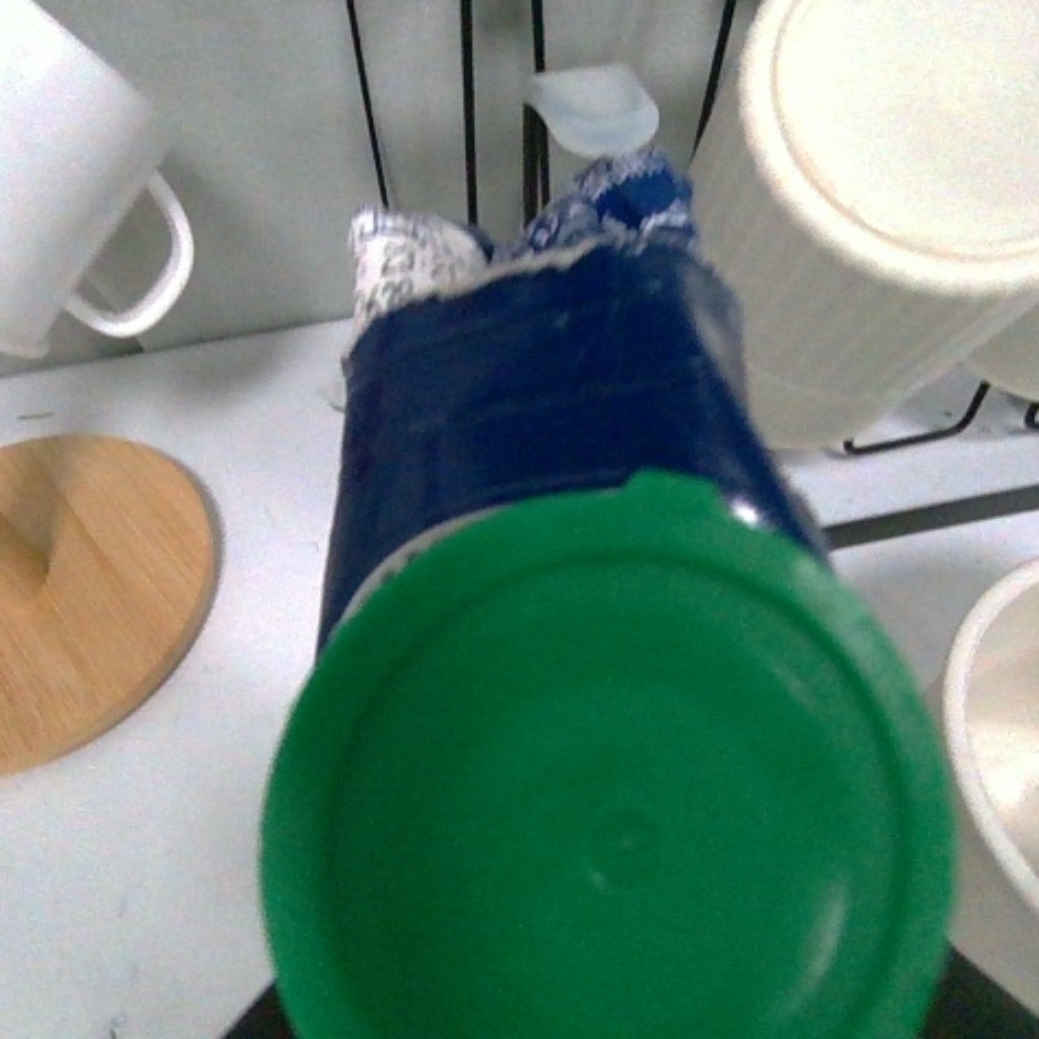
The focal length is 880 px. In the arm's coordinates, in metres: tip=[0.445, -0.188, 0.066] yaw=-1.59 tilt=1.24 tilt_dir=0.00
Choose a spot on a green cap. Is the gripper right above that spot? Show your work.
Green cap: pixel (611, 774)
Spot straight below the gripper: (547, 1007)
Offset right in the picture ~ 0.000 m
Offset up in the picture ~ -0.025 m (measured in the arm's xy plane; from this camera angle, the point appears above the landing spot)
Picture right, in the arm's axes = (cos(yaw), sin(yaw)) = (cos(-1.59), sin(-1.59)) = (-0.019, -1.000)
Picture up, in the arm's axes = (-sin(yaw), cos(yaw)) = (1.000, -0.019)
Move = offset right * picture right + offset up * picture up = 0.000 * (-0.019, -1.000) + (-0.025) * (1.000, -0.019) = (-0.025, 0.000) m
New position = tip + move = (0.445, -0.188) + (-0.025, 0.000) = (0.420, -0.188) m
Distance to move = sqrt((-0.025)**2 + 0.000**2) = 0.025 m
Lined up (within 0.02 m)? 0.025 >= 0.02, so no
